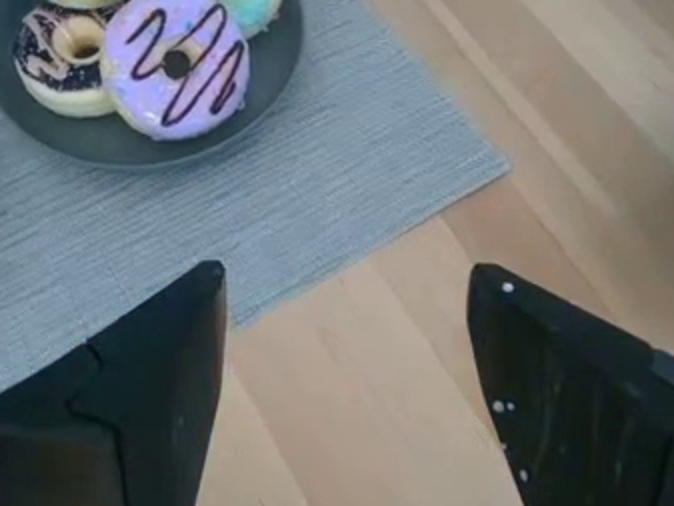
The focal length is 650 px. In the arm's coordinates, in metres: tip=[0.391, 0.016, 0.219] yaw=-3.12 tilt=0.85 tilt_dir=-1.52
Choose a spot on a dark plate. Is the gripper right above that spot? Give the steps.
Dark plate: pixel (97, 139)
Going straight down, the gripper lands at: (327, 455)
Gap right in the picture ≈ -0.130 m
Gap up in the picture ≈ 0.167 m
Picture right, in the arm's axes = (cos(yaw), sin(yaw)) = (cos(-3.12), sin(-3.12)) = (-1.000, -0.022)
Picture up, in the arm's axes = (-sin(yaw), cos(yaw)) = (0.022, -1.000)
Move = gap right × picture right + gap up × picture up = -0.130 × (-1.000, -0.022) + 0.167 × (0.022, -1.000) = (0.134, -0.164) m
New position = tip + move = (0.391, 0.016) + (0.134, -0.164) = (0.525, -0.148) m
Length of the move = √(0.134² + (-0.164)²) = 0.212 m
Lined up (within 0.02 m)? 0.212 ≥ 0.02, so no
